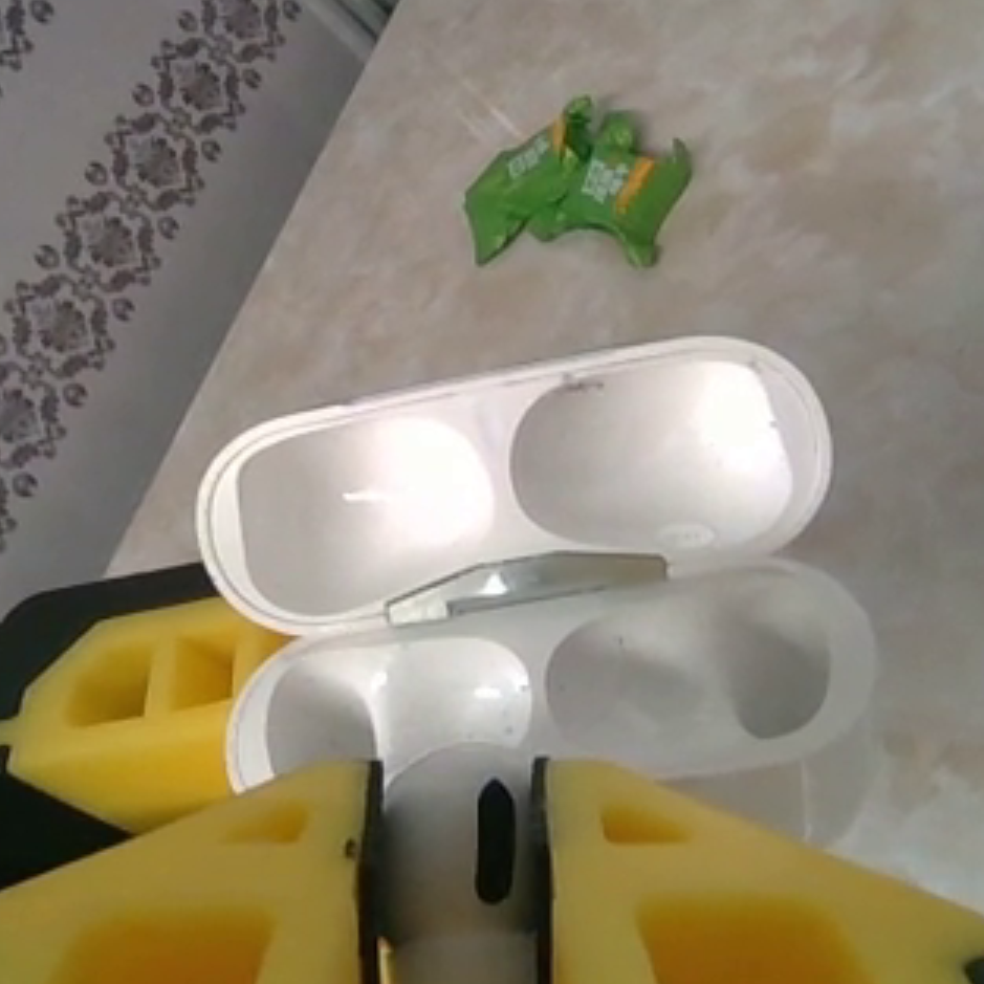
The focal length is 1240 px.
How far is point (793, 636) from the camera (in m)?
0.113
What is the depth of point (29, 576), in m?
0.712
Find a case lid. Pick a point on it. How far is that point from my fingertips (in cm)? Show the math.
Where the fingertips would meet: pixel (461, 826), depth ~ 9.3 cm
Case lid: pixel (680, 454), depth ~ 11.8 cm
Forward = object depth - fingertip depth = 11.8 - 9.3 = 2.5 cm
Right of the fingertips ~ 2.1 cm
Down from the fingertips ~ -2.6 cm
Total distance = sqrt(forward**2 + right**2 + down**2) = sqrt(2.5**2 + 2.1**2 + (-2.6)**2) = 4.2 cm
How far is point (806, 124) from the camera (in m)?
0.499
